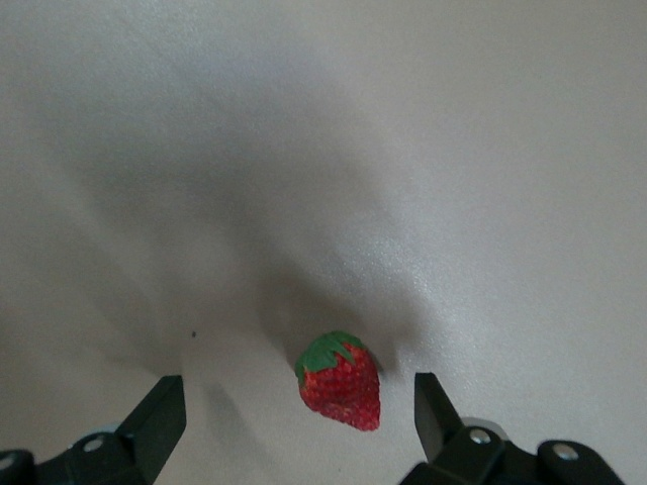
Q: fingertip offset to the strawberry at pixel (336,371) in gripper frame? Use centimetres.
Right: 1.4 centimeters, up: 1.5 centimeters and back: 1.9 centimeters
